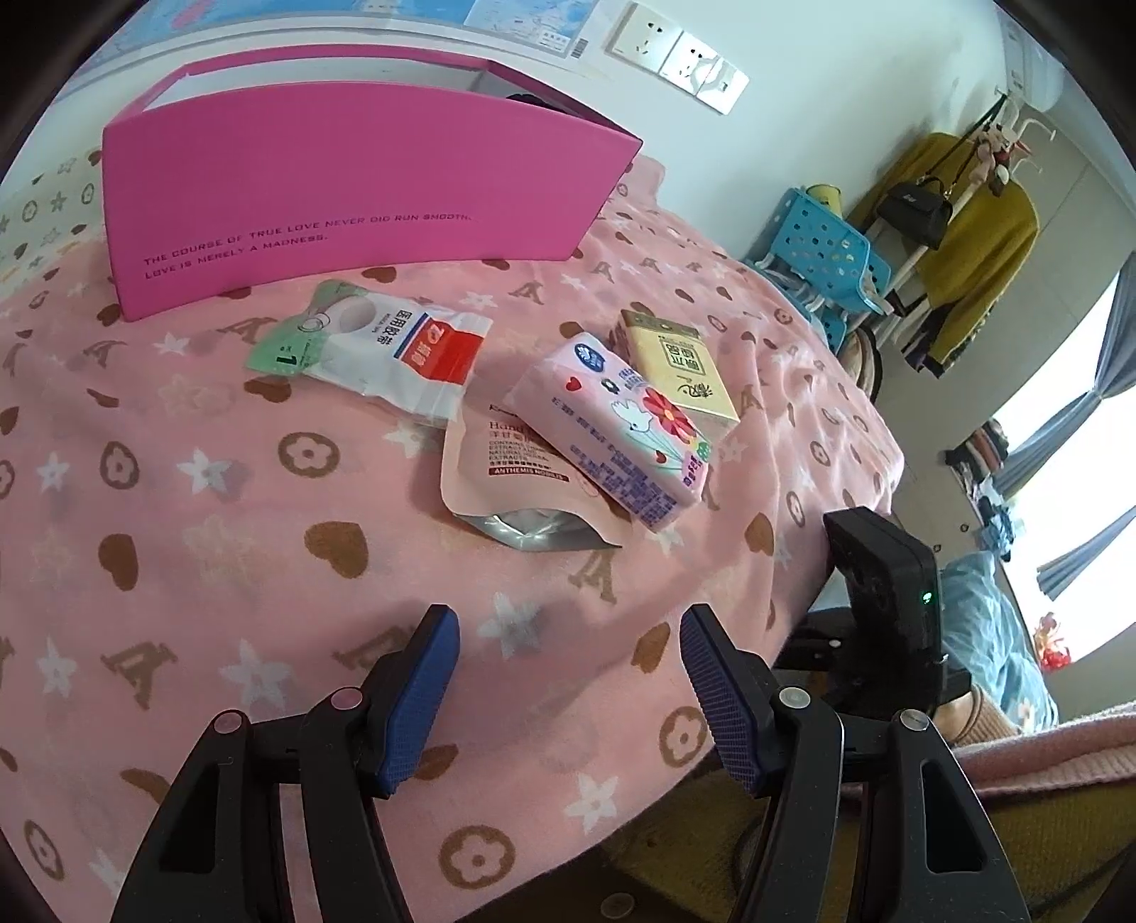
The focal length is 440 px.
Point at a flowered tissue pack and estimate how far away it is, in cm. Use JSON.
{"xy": [625, 433], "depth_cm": 14.1}
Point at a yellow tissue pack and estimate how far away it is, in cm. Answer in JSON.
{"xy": [682, 369], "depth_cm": 20.5}
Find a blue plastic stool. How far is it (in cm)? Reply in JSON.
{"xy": [831, 255], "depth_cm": 67.2}
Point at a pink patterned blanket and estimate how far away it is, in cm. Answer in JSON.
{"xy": [214, 539], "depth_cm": 10.0}
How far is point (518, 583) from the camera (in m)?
0.138
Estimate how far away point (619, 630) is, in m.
0.142
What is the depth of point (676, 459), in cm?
14.7
